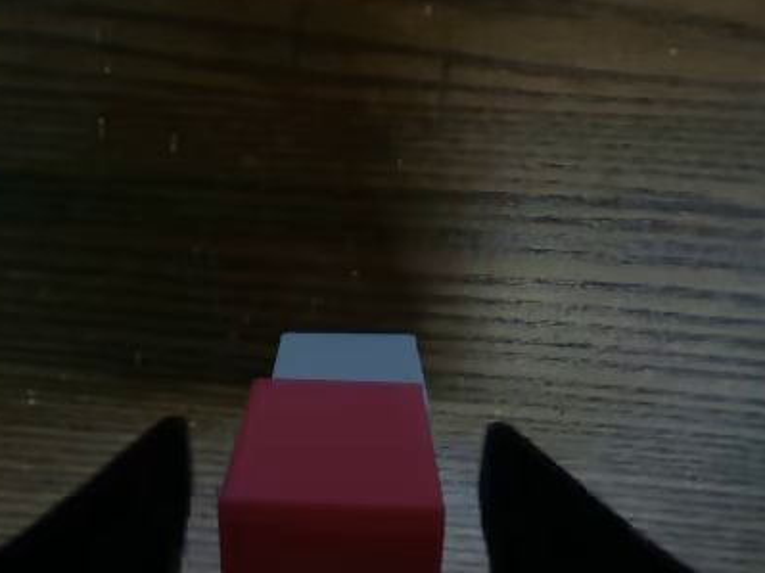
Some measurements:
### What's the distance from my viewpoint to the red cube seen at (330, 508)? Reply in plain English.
From where the picture was taken, the red cube seen at (330, 508) is about 0.068m away.

